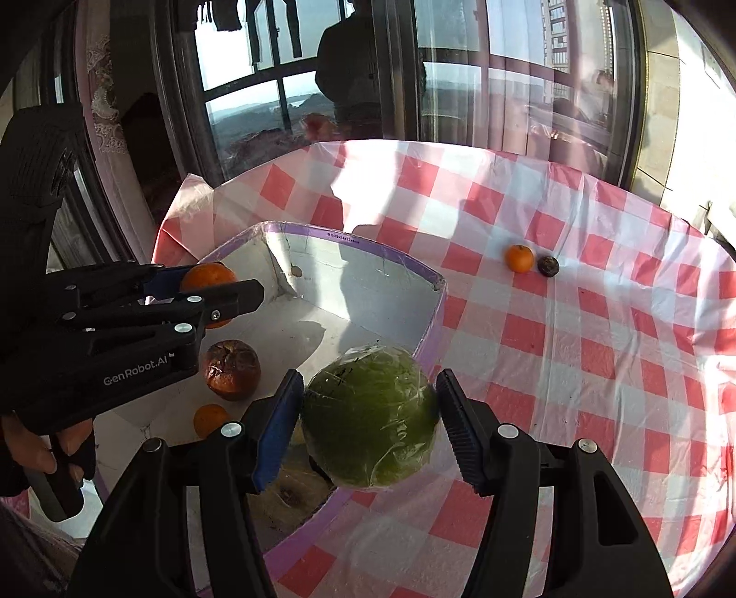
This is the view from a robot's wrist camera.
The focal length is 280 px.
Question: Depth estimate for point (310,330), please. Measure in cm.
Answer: 34.8 cm.

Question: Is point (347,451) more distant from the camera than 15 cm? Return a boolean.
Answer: False

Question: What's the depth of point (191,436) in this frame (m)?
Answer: 0.248 m.

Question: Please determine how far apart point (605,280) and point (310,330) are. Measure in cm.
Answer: 48.3 cm.

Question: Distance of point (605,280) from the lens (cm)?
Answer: 35.9 cm.

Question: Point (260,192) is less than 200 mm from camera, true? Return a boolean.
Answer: False

